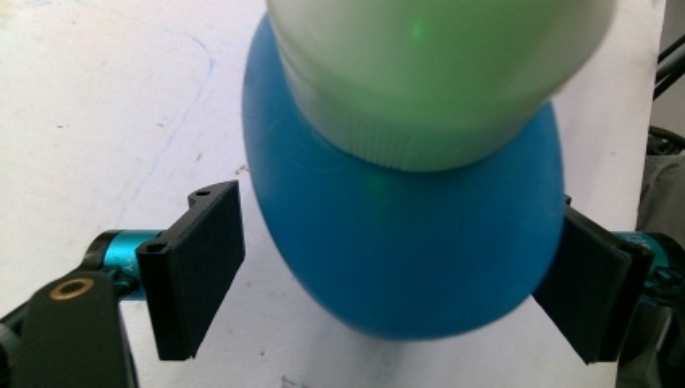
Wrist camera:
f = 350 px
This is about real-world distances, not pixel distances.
From point [372, 371] to point [441, 343] it is 1.6 in.
The distance from the camera to point [25, 84] is 10.2 in.
Checking point [121, 194] against point [225, 361], the one with less depth is point [225, 361].
